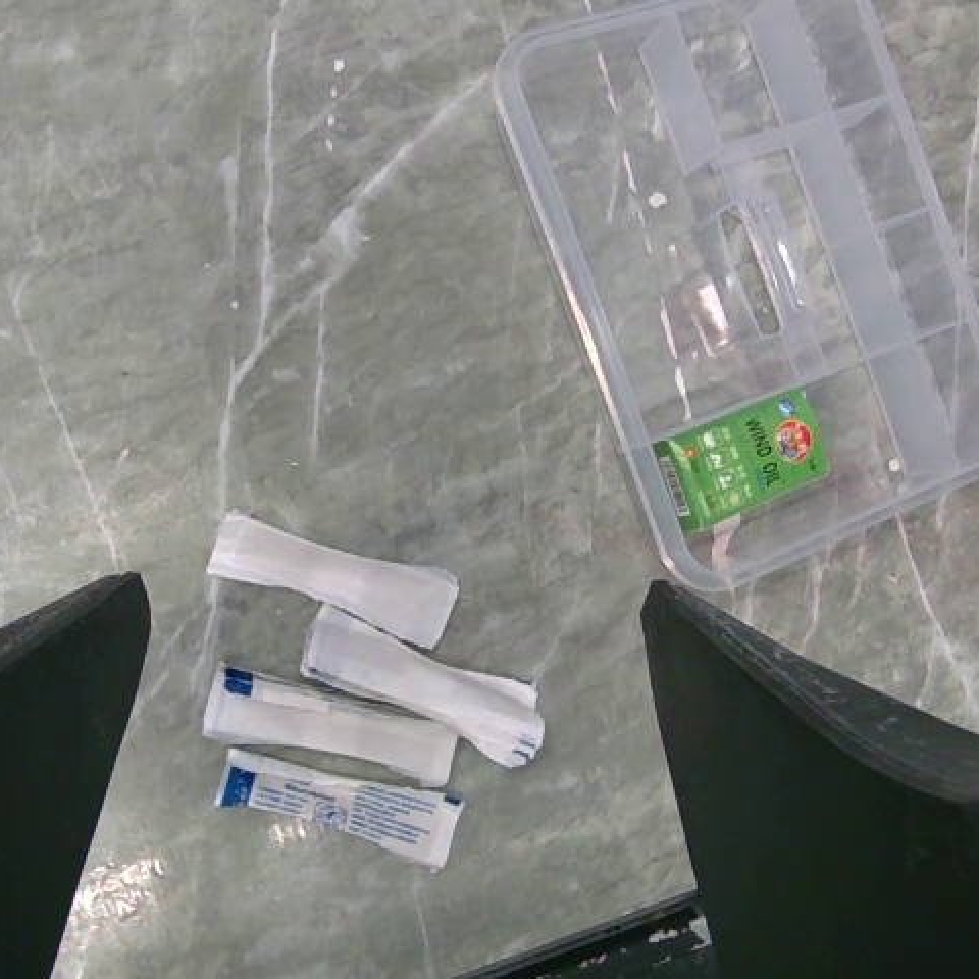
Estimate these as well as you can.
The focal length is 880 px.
1. If the lid were slid straight up to the top edge of the photo, would it still be in the left half? Format: JSON
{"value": "no"}
2. Measuring distance in pixels from the image's bottom edge, which of the lid or the green packet at (745, 457) is closer? Format: JSON
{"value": "the green packet"}
3. When packing items in order from the camera's right side to its left side, would the gripper be packed after the lid? Format: JSON
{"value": "yes"}
4. If I rotate the picture 270 degrees clockwise, is the gripper above or below the green packet at (745, 457)? Format: JSON
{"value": "below"}
